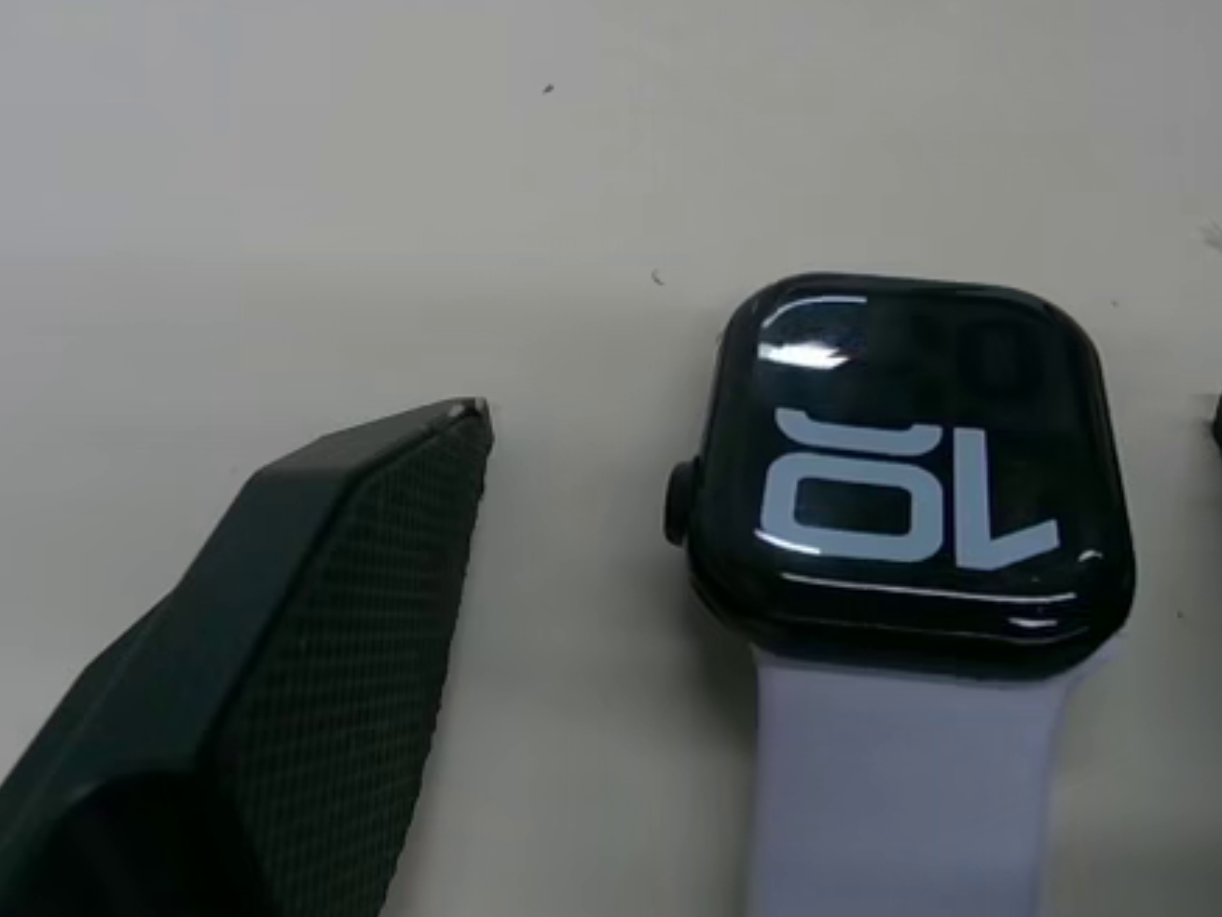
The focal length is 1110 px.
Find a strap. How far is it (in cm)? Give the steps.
Pixel: (904, 786)
Edge pixels: (756, 826), (1041, 844)
Size in pixels = sqrt((1041 - 756)**2 + (844 - 826)**2) = 286 px
Real size ~ 2.0 cm
Depth = focal length * real size / size in pixels = 1110 * 2.0 / 286 = 7.8 cm
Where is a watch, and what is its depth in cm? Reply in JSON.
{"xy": [899, 507], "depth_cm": 8.5}
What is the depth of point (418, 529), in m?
0.09
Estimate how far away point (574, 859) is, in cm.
8.6
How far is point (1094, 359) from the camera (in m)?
0.10
